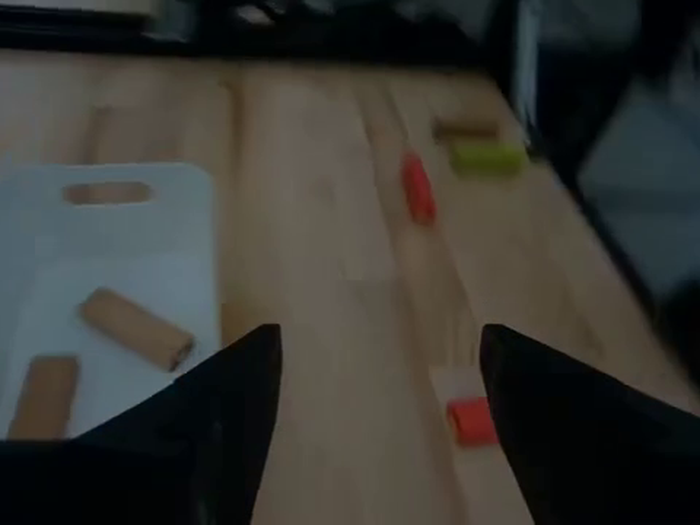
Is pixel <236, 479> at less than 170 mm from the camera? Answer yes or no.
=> yes
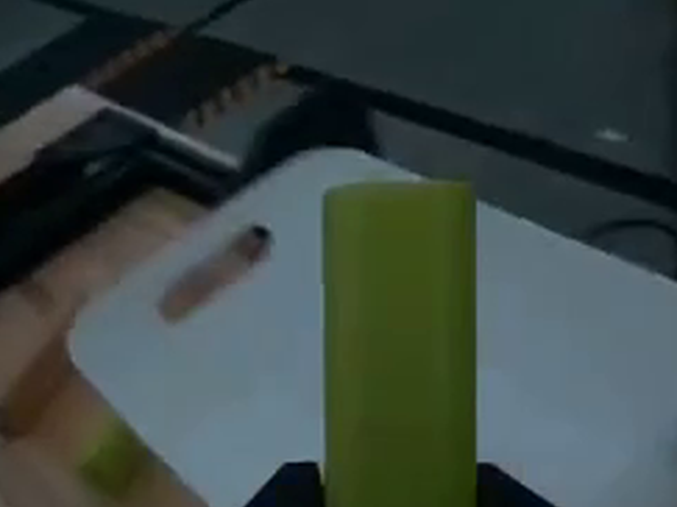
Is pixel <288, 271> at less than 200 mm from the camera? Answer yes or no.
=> no
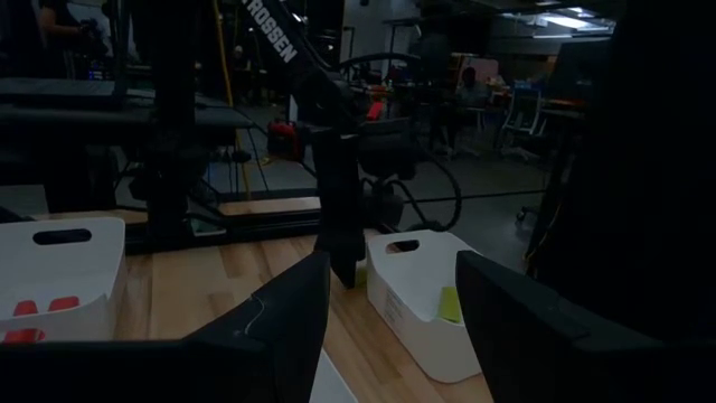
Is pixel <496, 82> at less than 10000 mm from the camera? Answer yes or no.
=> yes
